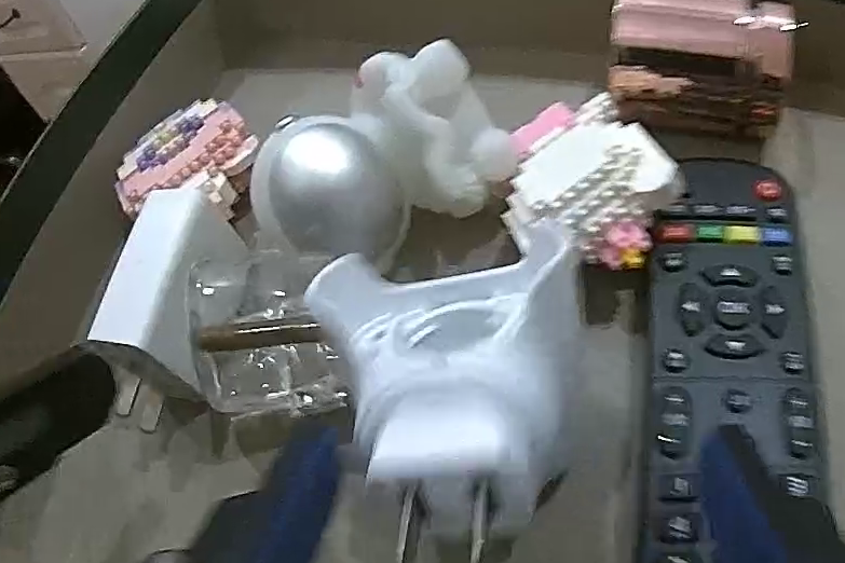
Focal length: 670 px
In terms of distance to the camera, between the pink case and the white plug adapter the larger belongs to the pink case.
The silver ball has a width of 1.3 inches.
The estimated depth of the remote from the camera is 5.7 inches.
